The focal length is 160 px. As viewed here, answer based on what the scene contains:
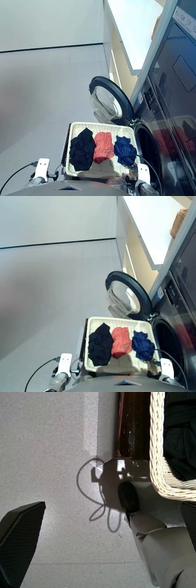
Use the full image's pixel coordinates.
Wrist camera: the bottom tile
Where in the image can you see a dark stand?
[133,424]

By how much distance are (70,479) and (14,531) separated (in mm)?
532

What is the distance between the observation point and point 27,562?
8.2 cm

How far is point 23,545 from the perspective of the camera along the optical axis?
0.08 meters

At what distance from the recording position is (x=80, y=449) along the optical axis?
584 mm

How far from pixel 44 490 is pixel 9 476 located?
15.4cm

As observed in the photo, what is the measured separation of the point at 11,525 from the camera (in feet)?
0.24

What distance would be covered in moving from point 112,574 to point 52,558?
24.5 cm

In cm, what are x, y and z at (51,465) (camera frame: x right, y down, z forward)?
(-17.7, -9.0, 60.2)

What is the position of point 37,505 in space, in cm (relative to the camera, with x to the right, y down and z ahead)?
(-3.7, 0.9, 9.7)

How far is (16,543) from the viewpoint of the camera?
2.91 inches

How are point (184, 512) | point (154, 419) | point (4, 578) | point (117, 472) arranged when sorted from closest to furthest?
point (4, 578), point (184, 512), point (154, 419), point (117, 472)

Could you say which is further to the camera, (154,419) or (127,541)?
(127,541)

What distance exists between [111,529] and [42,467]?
1.157 ft

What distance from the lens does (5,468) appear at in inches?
24.57

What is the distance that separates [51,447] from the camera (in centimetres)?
59.6

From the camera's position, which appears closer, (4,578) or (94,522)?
(4,578)

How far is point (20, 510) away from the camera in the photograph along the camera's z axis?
8.4cm
